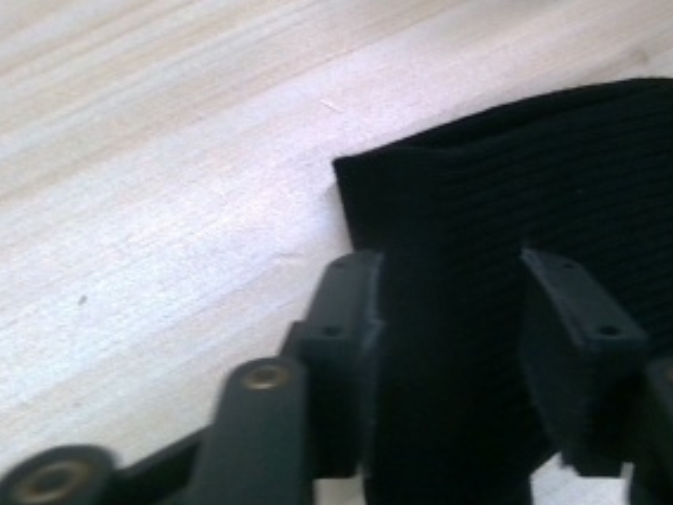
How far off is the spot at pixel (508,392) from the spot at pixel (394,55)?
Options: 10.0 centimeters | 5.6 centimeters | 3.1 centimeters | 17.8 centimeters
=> 10.0 centimeters
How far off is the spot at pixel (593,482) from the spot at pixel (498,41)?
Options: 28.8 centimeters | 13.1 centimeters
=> 13.1 centimeters
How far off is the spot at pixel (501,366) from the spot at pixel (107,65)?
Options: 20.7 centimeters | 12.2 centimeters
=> 12.2 centimeters
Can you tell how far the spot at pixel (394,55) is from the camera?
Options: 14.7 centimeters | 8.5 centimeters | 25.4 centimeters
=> 14.7 centimeters
